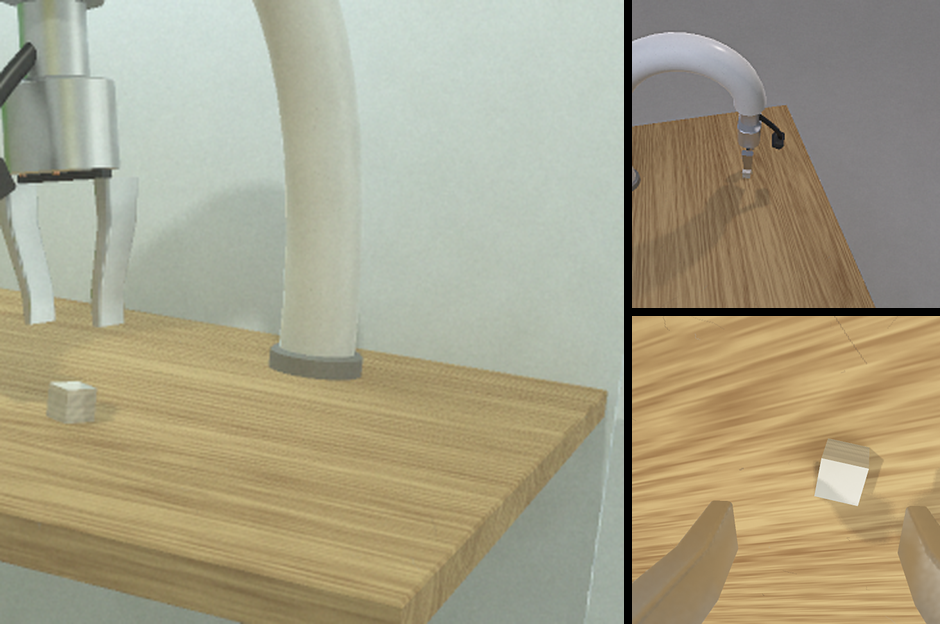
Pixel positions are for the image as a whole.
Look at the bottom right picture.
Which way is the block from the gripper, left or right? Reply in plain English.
I'd say right.

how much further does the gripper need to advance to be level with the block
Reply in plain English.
It's 4.5 cm.

